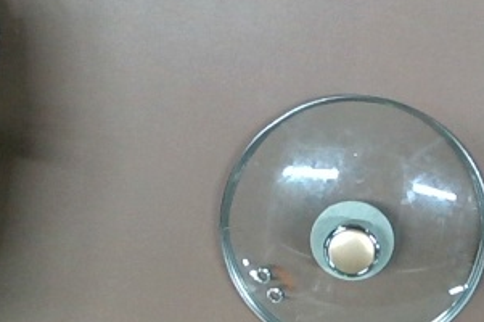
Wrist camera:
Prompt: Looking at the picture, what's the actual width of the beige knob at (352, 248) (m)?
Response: 0.042

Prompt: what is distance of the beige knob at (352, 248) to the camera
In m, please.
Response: 0.505

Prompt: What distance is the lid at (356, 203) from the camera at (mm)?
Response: 534

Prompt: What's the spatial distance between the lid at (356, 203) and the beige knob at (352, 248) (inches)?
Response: 1.8

